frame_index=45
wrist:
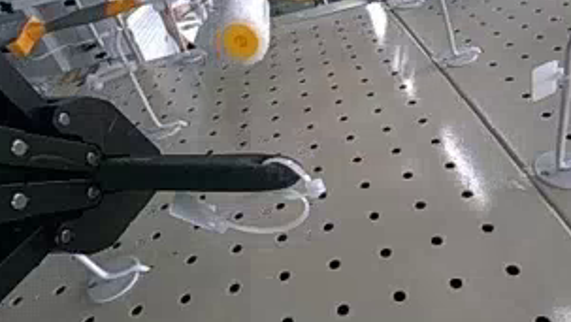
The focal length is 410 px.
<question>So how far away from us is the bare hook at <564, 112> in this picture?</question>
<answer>Approx. 20.3 cm.</answer>
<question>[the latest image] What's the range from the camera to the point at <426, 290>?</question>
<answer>Approx. 19.8 cm.</answer>
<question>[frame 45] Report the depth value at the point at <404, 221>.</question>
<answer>Approx. 23.7 cm.</answer>
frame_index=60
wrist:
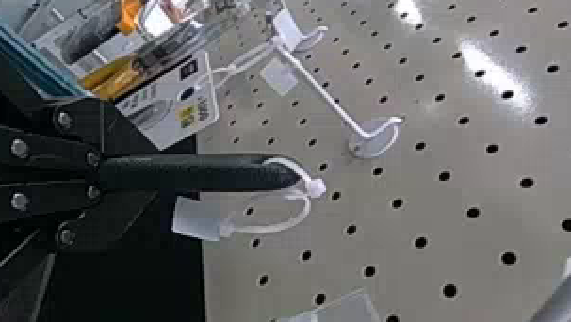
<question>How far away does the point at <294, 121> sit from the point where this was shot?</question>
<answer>Approx. 32.1 cm.</answer>
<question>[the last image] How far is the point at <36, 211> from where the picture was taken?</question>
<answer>Approx. 10.9 cm.</answer>
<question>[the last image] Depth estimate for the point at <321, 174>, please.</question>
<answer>Approx. 26.6 cm.</answer>
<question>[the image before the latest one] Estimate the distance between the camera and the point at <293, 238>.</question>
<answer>Approx. 25.0 cm.</answer>
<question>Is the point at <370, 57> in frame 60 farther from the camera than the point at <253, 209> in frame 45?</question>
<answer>Yep.</answer>
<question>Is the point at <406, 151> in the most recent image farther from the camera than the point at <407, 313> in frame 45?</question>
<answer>Yep.</answer>
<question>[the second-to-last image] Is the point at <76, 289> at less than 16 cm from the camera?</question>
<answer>Nope.</answer>
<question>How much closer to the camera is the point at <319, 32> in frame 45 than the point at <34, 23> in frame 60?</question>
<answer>137.1 cm.</answer>
